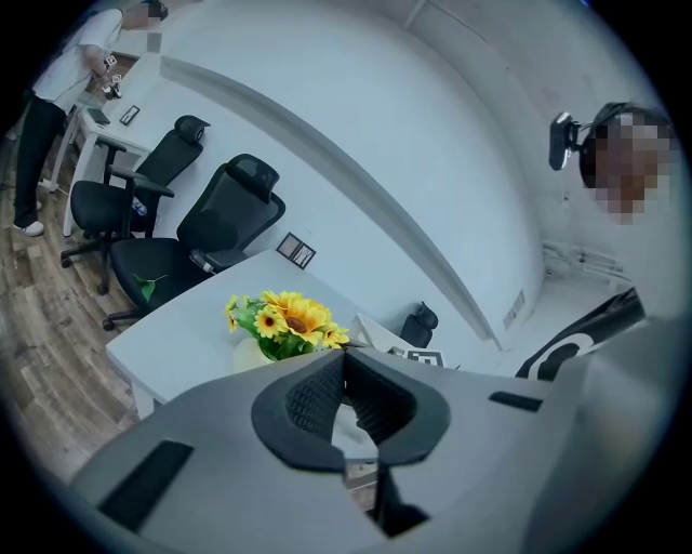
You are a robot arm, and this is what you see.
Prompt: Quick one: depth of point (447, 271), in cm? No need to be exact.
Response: 131 centimeters

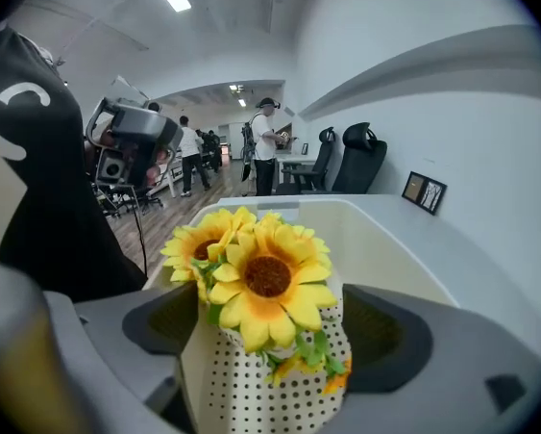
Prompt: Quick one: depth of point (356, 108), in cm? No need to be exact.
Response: 93 centimeters

